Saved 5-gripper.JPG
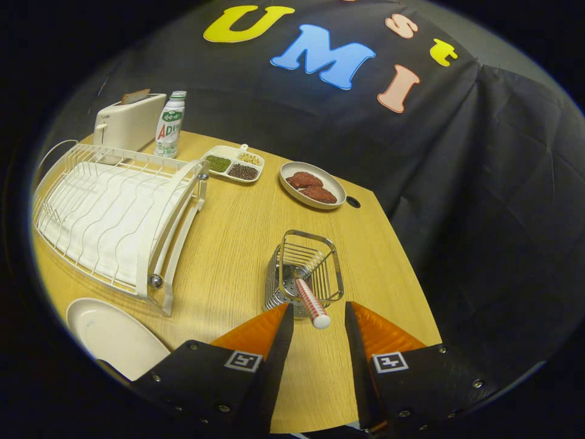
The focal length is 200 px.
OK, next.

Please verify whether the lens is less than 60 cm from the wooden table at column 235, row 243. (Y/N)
Y
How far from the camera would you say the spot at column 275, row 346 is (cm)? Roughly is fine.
8 cm
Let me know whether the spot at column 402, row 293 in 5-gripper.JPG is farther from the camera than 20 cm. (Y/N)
Y
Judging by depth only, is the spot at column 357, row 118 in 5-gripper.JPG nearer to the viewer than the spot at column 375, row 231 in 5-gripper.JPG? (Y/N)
N
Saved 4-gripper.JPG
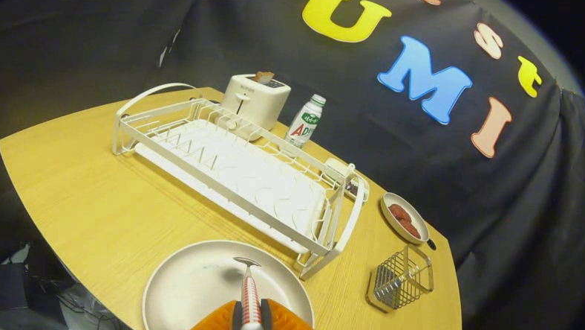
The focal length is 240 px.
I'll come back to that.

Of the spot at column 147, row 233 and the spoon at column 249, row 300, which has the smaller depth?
The spoon at column 249, row 300
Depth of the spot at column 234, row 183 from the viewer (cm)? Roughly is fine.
39 cm
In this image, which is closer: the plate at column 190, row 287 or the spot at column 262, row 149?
The plate at column 190, row 287
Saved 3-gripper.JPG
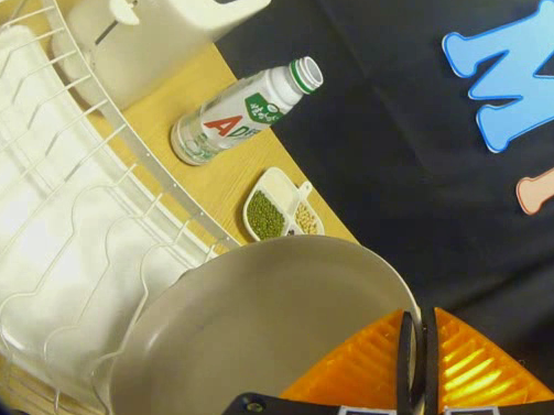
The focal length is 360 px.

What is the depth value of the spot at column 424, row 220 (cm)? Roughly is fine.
89 cm
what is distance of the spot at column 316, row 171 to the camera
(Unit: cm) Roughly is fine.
84 cm
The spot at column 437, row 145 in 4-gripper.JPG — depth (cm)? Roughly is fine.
88 cm
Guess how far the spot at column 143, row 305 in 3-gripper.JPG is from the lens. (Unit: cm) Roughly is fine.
26 cm
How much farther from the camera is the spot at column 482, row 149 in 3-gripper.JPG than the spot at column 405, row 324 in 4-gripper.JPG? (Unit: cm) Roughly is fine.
43 cm
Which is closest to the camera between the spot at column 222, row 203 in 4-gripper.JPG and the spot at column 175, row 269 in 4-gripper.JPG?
The spot at column 175, row 269 in 4-gripper.JPG
